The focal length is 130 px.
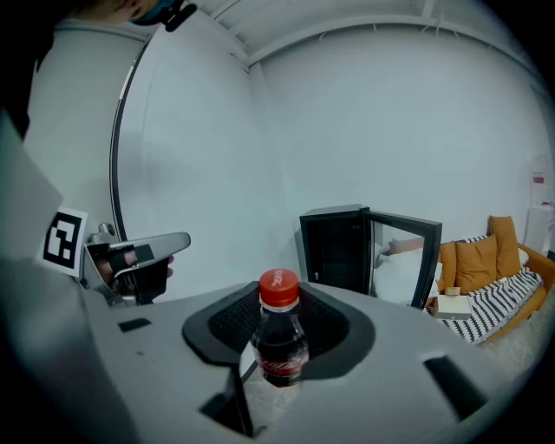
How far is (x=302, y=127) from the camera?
0.939 metres

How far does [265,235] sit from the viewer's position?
96.9cm

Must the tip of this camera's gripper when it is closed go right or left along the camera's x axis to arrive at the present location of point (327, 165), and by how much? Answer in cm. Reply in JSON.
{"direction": "right", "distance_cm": 37.9}

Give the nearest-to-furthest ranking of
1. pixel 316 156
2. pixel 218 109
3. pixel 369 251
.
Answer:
pixel 369 251 → pixel 218 109 → pixel 316 156

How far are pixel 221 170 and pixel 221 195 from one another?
153 millimetres

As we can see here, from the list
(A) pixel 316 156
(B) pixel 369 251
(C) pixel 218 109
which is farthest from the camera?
(A) pixel 316 156

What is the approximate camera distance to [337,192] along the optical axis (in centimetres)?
91.0

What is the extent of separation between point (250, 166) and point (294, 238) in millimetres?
675

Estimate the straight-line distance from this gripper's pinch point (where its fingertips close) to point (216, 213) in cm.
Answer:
61.5

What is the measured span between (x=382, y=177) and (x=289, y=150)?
29.57 inches

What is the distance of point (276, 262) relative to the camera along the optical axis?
3.367 ft

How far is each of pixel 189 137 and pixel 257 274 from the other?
35.20 inches

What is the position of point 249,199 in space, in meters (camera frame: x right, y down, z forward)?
(-0.193, -0.145, 0.866)

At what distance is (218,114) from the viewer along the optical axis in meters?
0.683

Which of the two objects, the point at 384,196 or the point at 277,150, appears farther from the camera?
the point at 277,150

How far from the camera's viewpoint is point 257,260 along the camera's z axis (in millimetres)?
848

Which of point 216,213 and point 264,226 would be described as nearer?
point 216,213

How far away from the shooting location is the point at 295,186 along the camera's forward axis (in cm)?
105.0

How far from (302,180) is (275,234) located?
490 mm

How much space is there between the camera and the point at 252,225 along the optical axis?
0.862 m

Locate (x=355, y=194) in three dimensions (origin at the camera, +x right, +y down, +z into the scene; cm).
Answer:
(56.1, -18.6, 85.2)

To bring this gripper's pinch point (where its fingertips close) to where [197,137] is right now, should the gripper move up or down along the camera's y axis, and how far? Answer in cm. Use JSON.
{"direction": "up", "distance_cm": 48.9}

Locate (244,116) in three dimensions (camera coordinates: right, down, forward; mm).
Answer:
(-277, -877, 919)

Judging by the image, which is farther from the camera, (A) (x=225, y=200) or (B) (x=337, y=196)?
(B) (x=337, y=196)

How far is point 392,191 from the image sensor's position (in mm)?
725

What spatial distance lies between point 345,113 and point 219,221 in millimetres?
1160

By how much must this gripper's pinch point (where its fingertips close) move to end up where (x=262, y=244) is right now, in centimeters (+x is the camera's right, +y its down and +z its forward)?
(-10.4, 11.5, 81.2)
